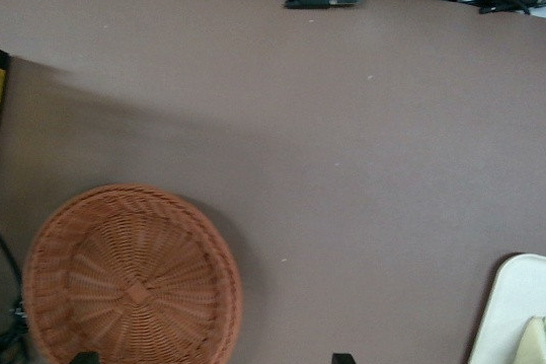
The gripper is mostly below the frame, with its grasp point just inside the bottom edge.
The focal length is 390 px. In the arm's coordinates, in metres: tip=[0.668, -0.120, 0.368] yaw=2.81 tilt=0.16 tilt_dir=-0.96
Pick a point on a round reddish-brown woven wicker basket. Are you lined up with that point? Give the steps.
Round reddish-brown woven wicker basket: pixel (131, 274)
Going straight down, the gripper lands at: (273, 252)
Offset right in the picture: about -0.192 m
Offset up in the picture: about -0.028 m
Picture right, in the arm's axes = (cos(yaw), sin(yaw)) = (cos(2.81), sin(2.81)) = (-0.946, 0.326)
Picture up, in the arm's axes = (-sin(yaw), cos(yaw)) = (-0.326, -0.946)
Move = offset right * picture right + offset up * picture up = -0.192 * (-0.946, 0.326) + (-0.028) * (-0.326, -0.946) = (0.191, -0.036) m
New position = tip + move = (0.668, -0.120) + (0.191, -0.036) = (0.859, -0.156) m
Length of the move = sqrt(0.191^2 + (-0.036)^2) = 0.194 m
Lined up (within 0.02 m)? 0.194 >= 0.02, so no
